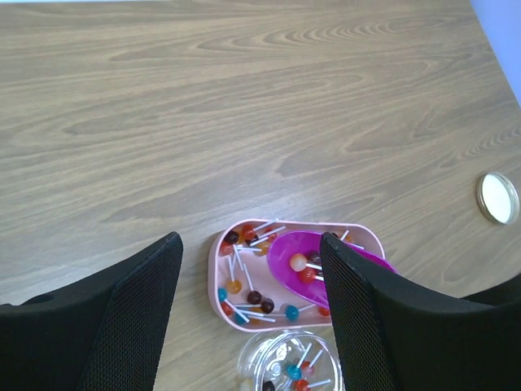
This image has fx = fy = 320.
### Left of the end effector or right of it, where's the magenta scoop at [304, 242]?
right

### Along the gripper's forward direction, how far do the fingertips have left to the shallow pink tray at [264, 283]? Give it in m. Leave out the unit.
0.067

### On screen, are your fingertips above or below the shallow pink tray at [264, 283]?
above

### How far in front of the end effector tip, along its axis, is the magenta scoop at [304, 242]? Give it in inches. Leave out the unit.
2.9

